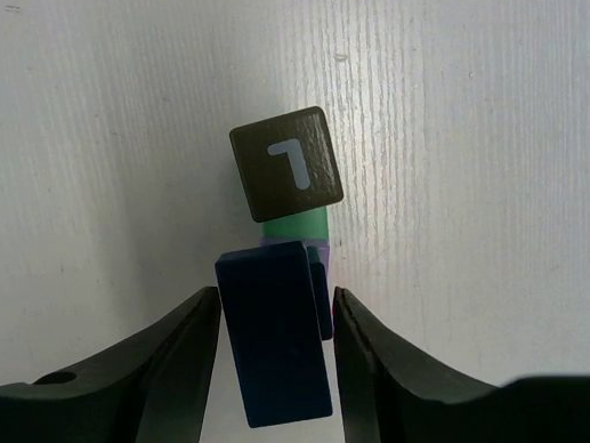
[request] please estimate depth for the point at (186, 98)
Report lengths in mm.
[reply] 218
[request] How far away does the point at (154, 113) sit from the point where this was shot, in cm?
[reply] 21.9
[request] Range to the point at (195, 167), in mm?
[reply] 223
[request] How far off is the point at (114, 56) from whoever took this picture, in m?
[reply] 0.214
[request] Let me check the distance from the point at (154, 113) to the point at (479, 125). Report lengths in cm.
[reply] 15.9
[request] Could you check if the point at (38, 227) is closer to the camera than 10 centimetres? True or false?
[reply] false
